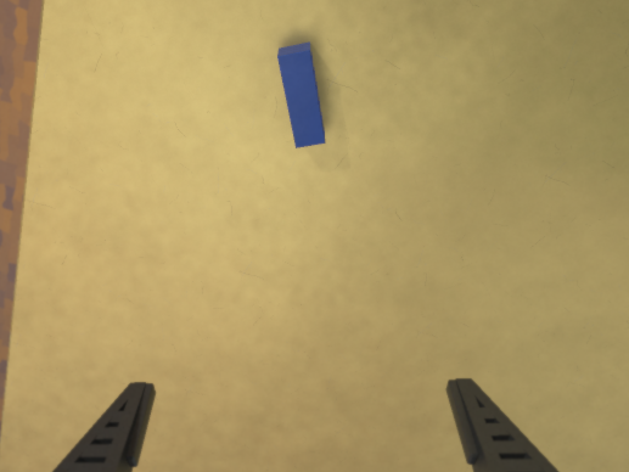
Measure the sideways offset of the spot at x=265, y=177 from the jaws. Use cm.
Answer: Centering the tool tip on the spot at x=265, y=177 calls for a sideways translation of 2 cm to the left.
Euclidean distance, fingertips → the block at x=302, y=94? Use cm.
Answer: Right now, the block at x=302, y=94 is 23 cm from the gripper tips.
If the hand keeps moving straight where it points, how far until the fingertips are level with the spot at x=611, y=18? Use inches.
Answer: Ignoring sideways offset, the spot at x=611, y=18 is ahead of the fingertips along the gripper's axis by 10 in.
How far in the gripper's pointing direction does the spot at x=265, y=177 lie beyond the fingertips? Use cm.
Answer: In the gripper's forward direction, the gap from the tips to the spot at x=265, y=177 measures 25 cm.
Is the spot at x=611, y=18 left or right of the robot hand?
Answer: Measured against the claw, the spot at x=611, y=18 lies right.
